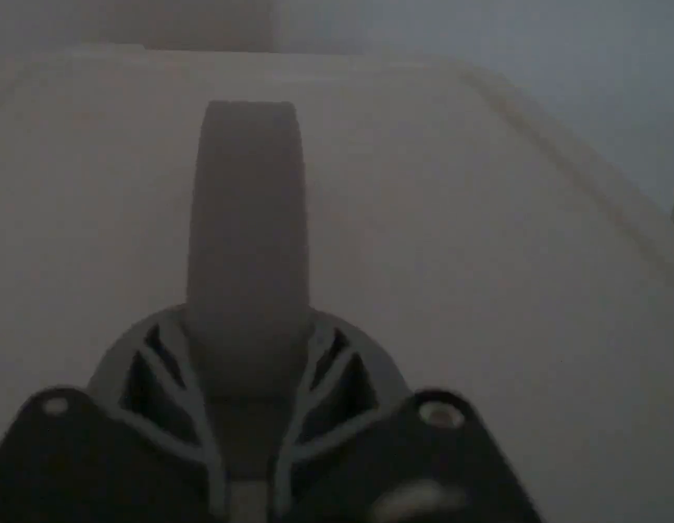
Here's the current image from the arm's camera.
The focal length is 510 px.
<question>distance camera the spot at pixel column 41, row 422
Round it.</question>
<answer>7 cm</answer>
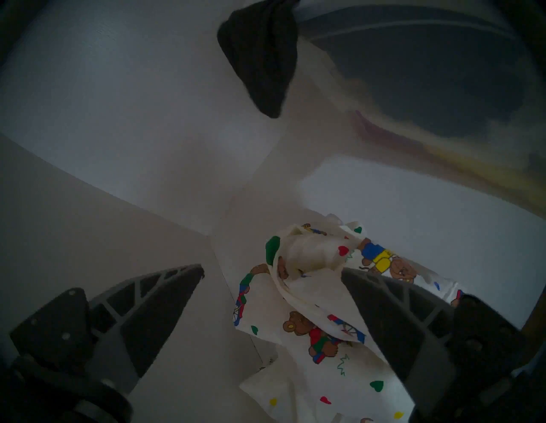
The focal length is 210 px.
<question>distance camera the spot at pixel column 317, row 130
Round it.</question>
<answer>42 cm</answer>
